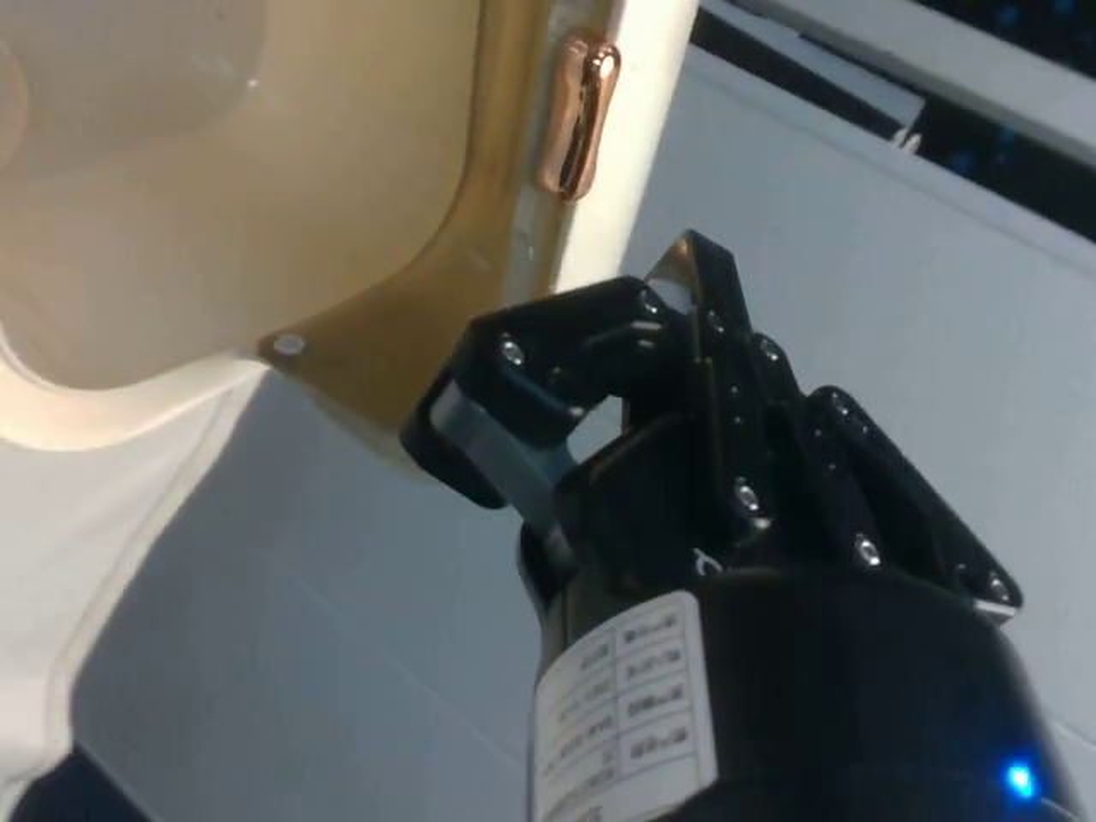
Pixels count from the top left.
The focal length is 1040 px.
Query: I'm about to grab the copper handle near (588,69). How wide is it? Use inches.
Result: 0.5 inches
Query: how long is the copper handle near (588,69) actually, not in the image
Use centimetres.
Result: 4.2 centimetres
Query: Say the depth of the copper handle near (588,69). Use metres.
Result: 0.256 metres
